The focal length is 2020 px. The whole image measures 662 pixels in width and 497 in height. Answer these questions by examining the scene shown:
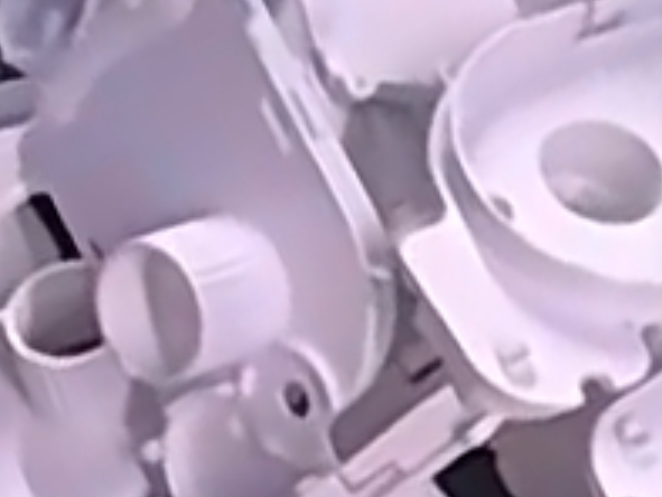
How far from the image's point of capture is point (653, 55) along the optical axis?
1.277 ft

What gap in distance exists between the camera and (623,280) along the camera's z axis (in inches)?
13.94

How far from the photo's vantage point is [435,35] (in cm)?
39.3

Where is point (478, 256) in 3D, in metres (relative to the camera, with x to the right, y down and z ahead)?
(0.026, 0.001, 0.353)

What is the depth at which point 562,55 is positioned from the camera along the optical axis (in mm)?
382

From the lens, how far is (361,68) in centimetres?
39.0

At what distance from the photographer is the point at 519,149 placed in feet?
1.202

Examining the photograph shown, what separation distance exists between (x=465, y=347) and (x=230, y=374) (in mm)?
58

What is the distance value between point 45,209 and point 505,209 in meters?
0.111

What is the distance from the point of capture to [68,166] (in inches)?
16.14

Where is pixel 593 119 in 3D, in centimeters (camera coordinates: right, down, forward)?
(4.8, -2.4, 37.3)

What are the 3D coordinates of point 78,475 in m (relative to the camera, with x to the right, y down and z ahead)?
(-0.052, 0.047, 0.413)

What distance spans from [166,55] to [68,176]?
0.040 m

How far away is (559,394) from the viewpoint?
13.44 inches

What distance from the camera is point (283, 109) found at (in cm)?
36.9

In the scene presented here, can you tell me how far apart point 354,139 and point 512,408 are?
0.256 feet
